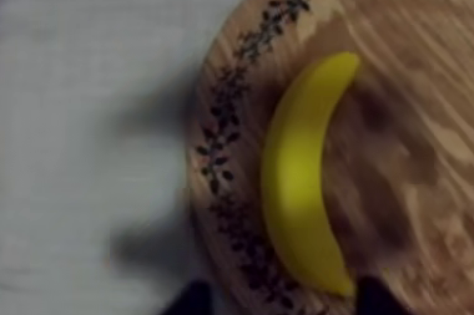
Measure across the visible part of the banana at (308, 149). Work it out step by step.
Actual size ~ 12.3 cm
Opposite edges: (307, 286), (310, 63)
Size in pixels = sqrt((310 - 307)**2 + (286 - 63)**2) = 223 px
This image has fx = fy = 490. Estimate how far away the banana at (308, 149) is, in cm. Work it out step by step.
Distance from the camera = focal length * actual size / size in pixels = 490 * 12.3 / 223 = 27.0 cm
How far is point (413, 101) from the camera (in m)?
0.295
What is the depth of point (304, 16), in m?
0.283
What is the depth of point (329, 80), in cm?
25.9
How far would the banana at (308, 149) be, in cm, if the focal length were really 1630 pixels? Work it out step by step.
Distance from the camera = focal length * actual size / size in pixels = 1630 * 12.3 / 223 = 89.9 cm
